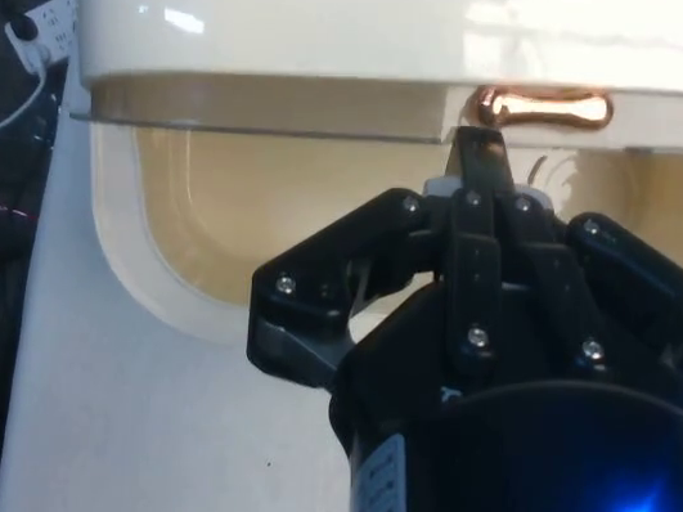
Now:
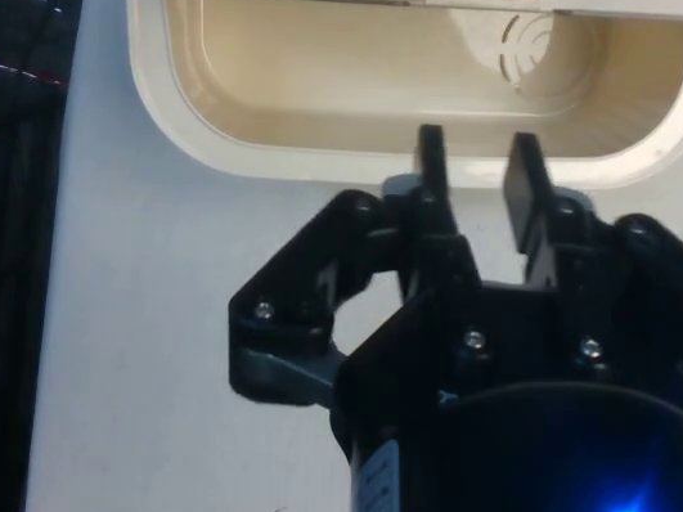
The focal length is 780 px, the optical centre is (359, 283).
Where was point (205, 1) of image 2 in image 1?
[191, 141]
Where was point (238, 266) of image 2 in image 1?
[222, 439]
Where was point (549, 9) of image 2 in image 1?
[620, 147]
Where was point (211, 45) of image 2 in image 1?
[198, 188]
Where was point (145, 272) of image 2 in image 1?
[112, 446]
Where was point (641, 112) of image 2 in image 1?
out of view
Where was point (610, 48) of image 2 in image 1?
[651, 190]
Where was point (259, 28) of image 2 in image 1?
[252, 170]
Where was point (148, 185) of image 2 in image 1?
[120, 345]
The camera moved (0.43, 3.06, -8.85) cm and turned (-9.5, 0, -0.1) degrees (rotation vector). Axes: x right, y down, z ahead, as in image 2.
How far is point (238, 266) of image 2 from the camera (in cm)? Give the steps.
Same point in image 1: (222, 439)
Lens distortion: small
Without the rotation = (222, 439) rotated by (9.5, 0, 0.1) degrees = (224, 307)
Disparity in y = 307 − 266 = 41 px
Pixels from centre = 307 − 283 = 24 px
Depth = (focal length × move down − pixels from centre × move ahead) / disparity = (780 × 3.06 − 24 × (-8.85)) / 41 = (2386.8 − (-212.4)) / 41 = 2599.2 / 41 = 63.4 cm
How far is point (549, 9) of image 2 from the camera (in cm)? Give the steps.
Same point in image 1: (620, 147)
Lens distortion: small
Without the rotation = (620, 147) rotated by (9.5, 0, 0.1) degrees = (632, 9)
Disparity in x = 632 − 549 = 83 px
Pixels from centre = 632 − 359 = 273 px
Depth = (focal length × move right − pixels from centre × move ahead) / disparity = (780 × 0.43 − 273 × (-8.85)) / 83 = (335.4 − (-2416.05)) / 83 = 2751.45 / 83 = 33.1 cm
